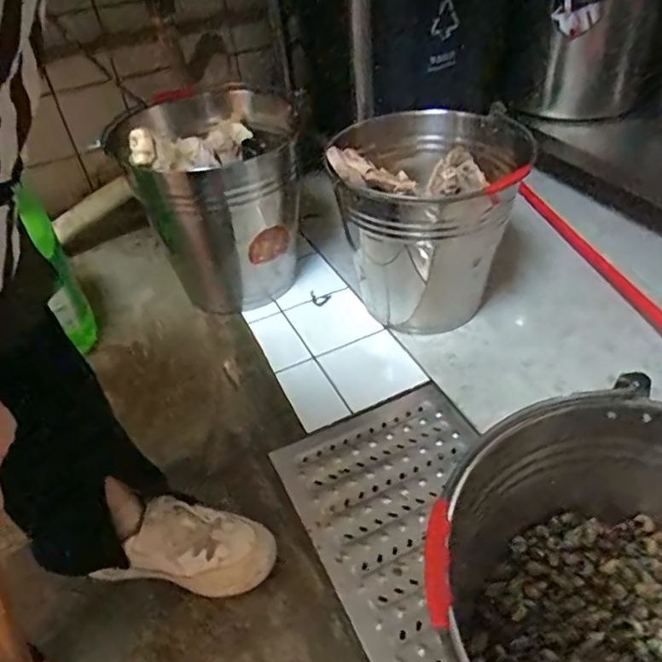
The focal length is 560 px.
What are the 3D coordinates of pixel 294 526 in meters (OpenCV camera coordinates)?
(-0.048, 0.260, 0.746)

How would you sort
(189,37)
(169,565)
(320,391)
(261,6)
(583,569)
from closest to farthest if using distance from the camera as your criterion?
(583,569), (169,565), (320,391), (189,37), (261,6)

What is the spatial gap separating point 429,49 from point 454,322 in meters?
0.555

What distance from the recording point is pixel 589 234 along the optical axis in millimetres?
1255

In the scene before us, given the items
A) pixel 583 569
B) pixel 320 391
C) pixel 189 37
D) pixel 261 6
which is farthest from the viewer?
pixel 261 6

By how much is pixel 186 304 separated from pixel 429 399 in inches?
20.42

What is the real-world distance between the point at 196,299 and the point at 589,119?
88.7 centimetres

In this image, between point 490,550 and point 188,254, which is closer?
point 490,550

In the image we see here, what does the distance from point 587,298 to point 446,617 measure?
83.2cm

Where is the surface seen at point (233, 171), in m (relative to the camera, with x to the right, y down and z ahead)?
(-0.162, -0.265, 0.929)

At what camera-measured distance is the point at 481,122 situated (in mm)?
937

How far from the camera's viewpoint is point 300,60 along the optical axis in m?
1.289

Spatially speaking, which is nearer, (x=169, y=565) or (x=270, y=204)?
(x=169, y=565)

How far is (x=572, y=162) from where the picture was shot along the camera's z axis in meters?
1.212

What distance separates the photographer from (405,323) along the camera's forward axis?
39.49 inches

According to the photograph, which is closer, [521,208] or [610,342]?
[610,342]

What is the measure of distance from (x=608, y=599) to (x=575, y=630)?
4.4 cm

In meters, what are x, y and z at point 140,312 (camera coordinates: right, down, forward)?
(-0.382, -0.037, 1.126)

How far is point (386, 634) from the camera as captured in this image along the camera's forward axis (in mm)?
648

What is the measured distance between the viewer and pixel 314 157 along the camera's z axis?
51.23 inches

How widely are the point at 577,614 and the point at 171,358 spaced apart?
0.759m

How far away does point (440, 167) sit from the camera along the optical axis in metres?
0.876

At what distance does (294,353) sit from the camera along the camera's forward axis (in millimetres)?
990
